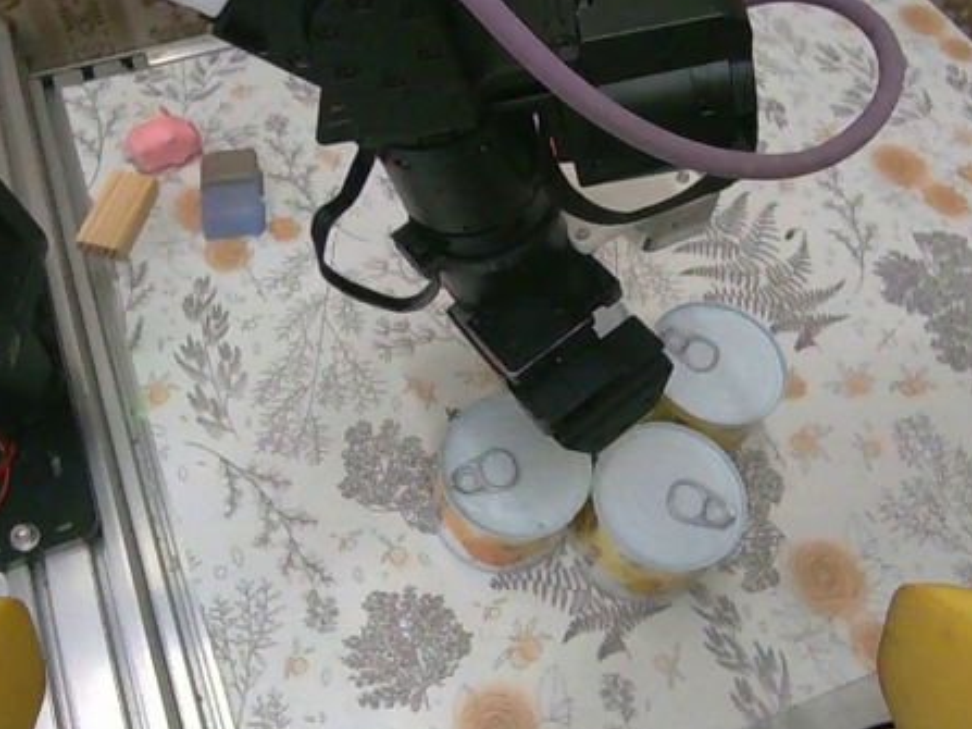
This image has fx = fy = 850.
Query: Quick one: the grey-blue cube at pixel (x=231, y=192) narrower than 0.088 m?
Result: yes
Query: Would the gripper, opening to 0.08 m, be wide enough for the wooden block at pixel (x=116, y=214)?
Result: yes
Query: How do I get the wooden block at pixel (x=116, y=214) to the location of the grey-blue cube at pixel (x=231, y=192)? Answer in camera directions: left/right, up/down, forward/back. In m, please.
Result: 0.071 m to the right / 0.015 m up / 0.009 m forward
